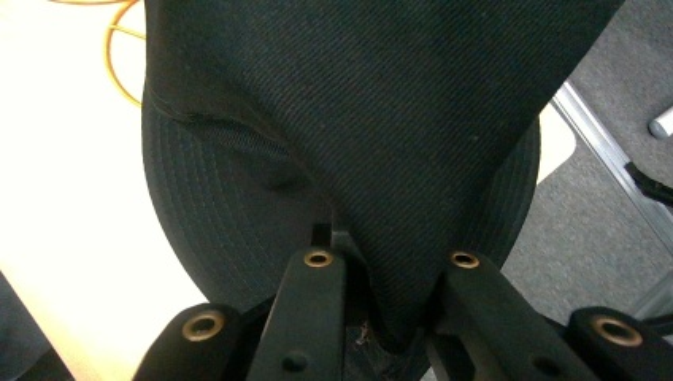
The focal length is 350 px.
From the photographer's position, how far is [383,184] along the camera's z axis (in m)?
0.074

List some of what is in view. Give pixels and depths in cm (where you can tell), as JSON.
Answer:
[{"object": "wire stand", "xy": [123, 61]}, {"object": "cloth", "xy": [381, 119], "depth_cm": 7.2}]

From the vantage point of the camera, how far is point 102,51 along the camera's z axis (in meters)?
0.375

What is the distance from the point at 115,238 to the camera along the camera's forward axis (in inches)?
13.77

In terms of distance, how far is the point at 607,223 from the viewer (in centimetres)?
111.6

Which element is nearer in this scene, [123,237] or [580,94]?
[123,237]

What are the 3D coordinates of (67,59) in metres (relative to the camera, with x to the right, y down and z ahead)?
(-0.290, -0.141, 0.370)

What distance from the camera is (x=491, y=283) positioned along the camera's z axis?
7.0 centimetres

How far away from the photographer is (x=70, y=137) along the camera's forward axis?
359mm

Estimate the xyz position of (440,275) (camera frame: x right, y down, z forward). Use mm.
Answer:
(23, 19, 77)

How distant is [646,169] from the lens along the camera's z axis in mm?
1160

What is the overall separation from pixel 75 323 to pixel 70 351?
0.086 feet

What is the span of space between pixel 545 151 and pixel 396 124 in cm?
43.2

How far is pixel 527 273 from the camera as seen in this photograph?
1.077 m

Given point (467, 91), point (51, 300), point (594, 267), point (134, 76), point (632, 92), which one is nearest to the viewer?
point (467, 91)

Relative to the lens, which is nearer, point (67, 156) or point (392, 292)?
point (392, 292)

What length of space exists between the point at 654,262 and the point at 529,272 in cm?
42.9

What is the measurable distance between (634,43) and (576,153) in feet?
1.603
